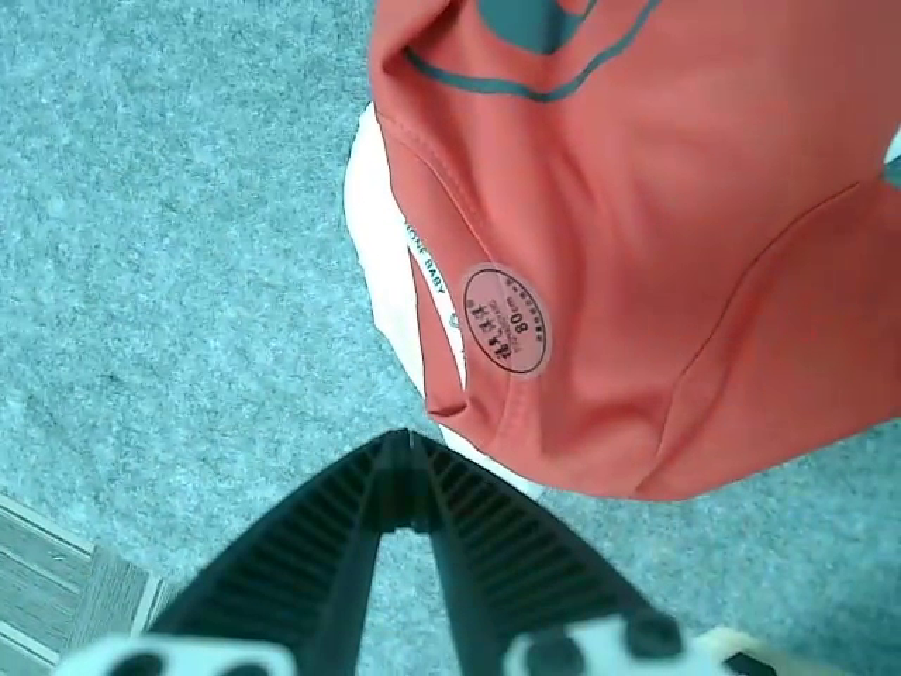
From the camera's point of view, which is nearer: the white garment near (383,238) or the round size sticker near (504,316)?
The round size sticker
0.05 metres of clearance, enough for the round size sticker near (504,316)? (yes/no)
Yes
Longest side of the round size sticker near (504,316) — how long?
0.036 metres
